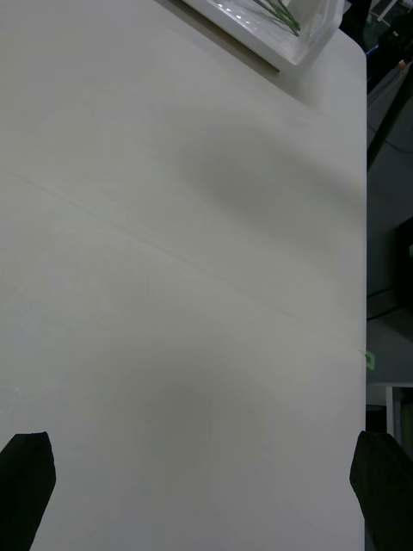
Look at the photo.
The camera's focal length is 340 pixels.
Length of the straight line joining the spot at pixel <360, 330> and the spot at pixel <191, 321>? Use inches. 9.4 inches.
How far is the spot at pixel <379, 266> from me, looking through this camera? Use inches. 70.4 inches.
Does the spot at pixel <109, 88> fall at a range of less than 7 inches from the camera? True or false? False.
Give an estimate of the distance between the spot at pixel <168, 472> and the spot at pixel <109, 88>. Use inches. 17.0 inches.
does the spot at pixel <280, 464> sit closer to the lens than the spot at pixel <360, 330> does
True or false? True.
